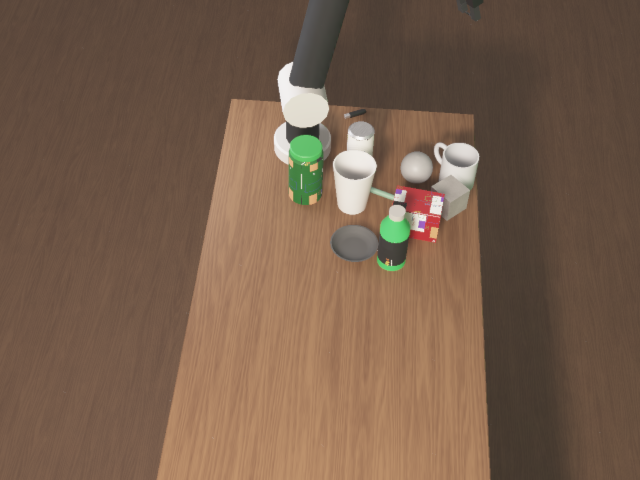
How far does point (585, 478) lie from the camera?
2.346 metres

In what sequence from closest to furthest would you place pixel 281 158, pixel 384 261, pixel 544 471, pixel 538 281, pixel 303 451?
pixel 303 451 → pixel 384 261 → pixel 281 158 → pixel 544 471 → pixel 538 281

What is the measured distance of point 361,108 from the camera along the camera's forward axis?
212.8cm

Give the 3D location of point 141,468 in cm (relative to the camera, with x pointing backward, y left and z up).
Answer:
(-233.7, 44.0, -56.4)

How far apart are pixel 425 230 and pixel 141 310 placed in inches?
42.35

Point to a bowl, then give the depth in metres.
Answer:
(354, 243), 1.870 metres

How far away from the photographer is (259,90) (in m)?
3.242

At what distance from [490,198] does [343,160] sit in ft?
3.800

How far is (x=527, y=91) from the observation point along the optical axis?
3.268 m

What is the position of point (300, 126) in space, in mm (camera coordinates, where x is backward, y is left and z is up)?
(-1923, 40, 230)

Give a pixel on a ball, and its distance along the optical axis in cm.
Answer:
(416, 167), 193.3 cm

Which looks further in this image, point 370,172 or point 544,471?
point 544,471

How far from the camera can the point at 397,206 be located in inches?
68.80

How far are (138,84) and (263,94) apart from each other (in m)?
0.432

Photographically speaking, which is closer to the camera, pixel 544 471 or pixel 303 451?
pixel 303 451

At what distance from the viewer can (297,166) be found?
1.849m

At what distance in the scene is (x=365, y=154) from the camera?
1879mm

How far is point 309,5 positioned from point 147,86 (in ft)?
5.237

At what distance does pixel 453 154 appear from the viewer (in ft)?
6.471
